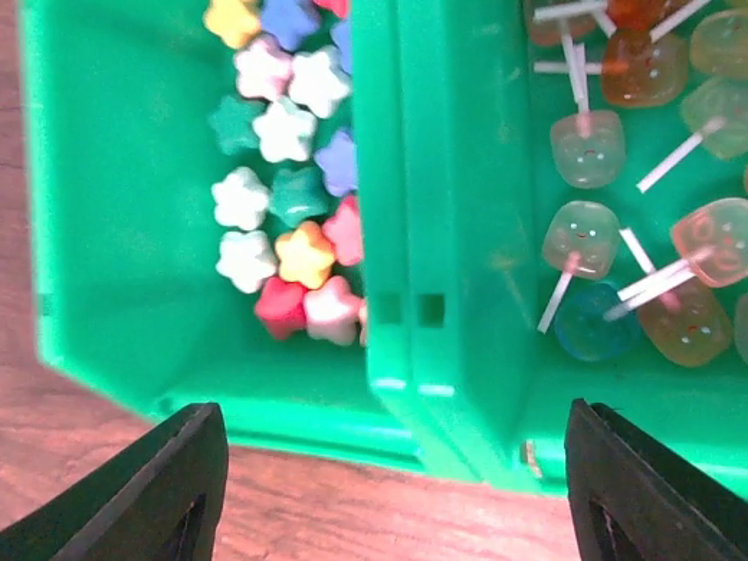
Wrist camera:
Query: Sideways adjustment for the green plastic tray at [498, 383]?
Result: Right: 24 mm.
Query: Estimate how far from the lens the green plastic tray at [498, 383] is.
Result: 130 mm.
